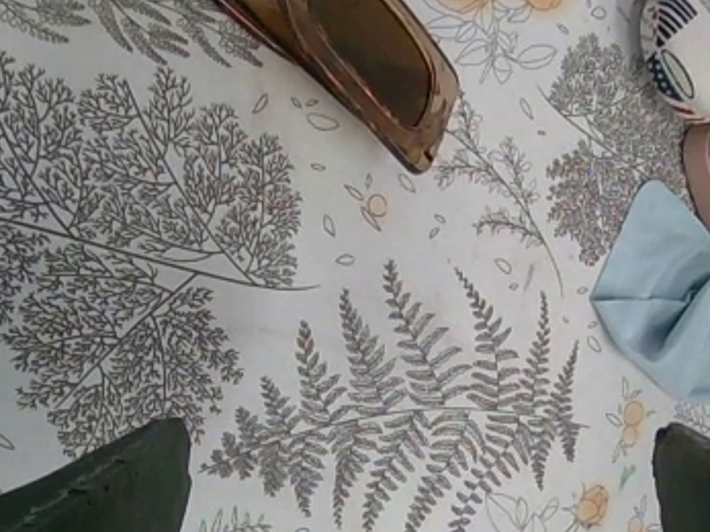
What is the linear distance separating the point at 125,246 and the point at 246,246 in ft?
0.115

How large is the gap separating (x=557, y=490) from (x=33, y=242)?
21.3 centimetres

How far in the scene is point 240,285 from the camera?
24.0 cm

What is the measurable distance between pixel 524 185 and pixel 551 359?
68 millimetres

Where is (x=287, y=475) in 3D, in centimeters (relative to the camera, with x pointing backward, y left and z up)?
(-24.8, 2.1, -6.6)

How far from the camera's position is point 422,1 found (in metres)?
0.274

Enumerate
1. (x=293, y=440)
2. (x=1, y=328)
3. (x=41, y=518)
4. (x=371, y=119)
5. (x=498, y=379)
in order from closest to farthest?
1. (x=41, y=518)
2. (x=1, y=328)
3. (x=371, y=119)
4. (x=293, y=440)
5. (x=498, y=379)

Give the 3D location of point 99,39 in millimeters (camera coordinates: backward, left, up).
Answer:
(-220, 66, 59)

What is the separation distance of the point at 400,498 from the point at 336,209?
0.101 metres

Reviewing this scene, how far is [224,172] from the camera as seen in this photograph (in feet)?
0.780

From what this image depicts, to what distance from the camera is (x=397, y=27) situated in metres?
0.245

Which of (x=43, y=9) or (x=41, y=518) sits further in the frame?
(x=43, y=9)

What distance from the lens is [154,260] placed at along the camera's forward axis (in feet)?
0.746

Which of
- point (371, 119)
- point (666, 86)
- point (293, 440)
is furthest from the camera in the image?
point (666, 86)

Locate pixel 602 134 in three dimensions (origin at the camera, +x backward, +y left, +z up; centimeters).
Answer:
(-32.1, -10.1, 5.3)

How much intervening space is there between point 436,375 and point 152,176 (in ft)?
0.382

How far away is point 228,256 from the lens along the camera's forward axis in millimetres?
238

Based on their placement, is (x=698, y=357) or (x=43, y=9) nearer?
(x=43, y=9)

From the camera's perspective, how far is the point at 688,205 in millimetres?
353

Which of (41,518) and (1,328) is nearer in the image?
(41,518)

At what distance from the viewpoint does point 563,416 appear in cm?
31.1

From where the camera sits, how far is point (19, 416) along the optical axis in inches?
8.23

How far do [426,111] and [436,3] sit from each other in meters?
0.051
